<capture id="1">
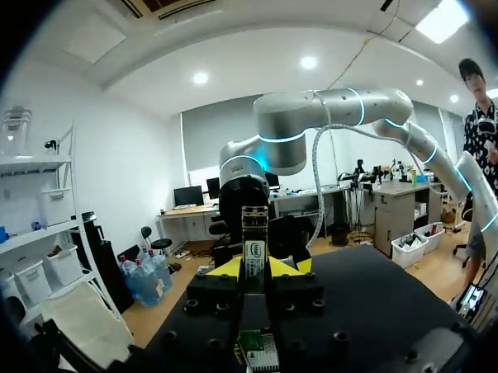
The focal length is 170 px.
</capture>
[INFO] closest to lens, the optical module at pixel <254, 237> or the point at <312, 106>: the optical module at pixel <254, 237>
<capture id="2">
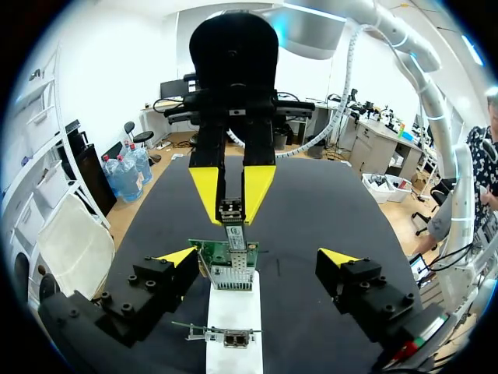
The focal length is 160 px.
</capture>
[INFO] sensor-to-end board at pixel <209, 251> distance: 15cm
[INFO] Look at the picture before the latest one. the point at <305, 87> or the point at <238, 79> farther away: the point at <305, 87>
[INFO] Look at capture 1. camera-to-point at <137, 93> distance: 187cm
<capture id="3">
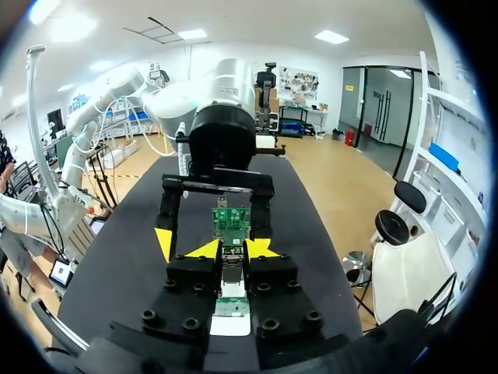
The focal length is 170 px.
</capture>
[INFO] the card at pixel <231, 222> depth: 28cm
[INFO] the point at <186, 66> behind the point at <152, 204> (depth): 278cm
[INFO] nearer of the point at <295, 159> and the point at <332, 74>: the point at <295, 159>
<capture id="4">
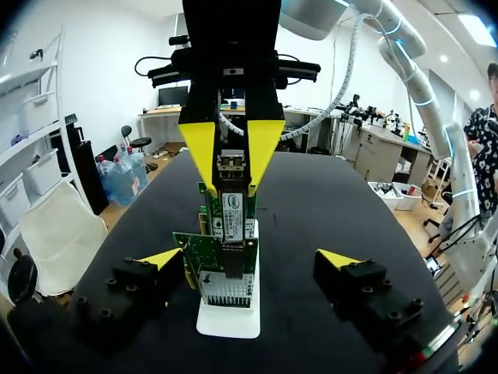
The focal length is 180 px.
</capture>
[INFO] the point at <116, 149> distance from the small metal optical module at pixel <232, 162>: 255cm
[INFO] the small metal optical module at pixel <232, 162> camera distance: 12cm
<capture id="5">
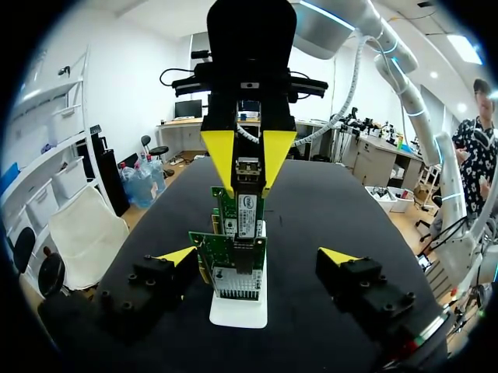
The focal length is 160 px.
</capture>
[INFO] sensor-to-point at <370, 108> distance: 230cm
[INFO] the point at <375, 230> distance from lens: 33cm
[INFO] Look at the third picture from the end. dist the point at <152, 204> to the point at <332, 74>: 517cm
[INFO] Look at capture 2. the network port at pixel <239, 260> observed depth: 16cm
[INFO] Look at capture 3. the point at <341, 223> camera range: 139cm
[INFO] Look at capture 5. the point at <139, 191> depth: 146cm
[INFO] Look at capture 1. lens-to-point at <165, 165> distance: 296cm
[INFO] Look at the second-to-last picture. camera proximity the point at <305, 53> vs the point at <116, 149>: the point at <116, 149>
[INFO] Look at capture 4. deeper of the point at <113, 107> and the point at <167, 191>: the point at <113, 107>
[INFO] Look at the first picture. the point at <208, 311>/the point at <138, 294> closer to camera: the point at <208, 311>
